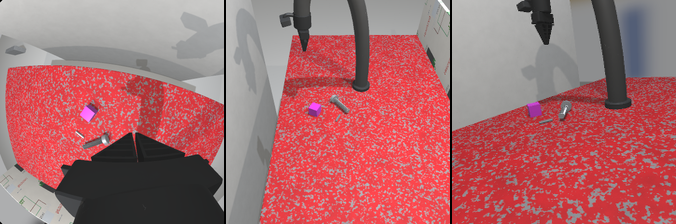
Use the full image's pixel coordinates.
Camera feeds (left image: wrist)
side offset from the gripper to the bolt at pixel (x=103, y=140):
94 mm to the left
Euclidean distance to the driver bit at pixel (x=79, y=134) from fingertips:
326 mm
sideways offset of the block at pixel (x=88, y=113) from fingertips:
138 mm to the left
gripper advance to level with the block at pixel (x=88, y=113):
201 mm
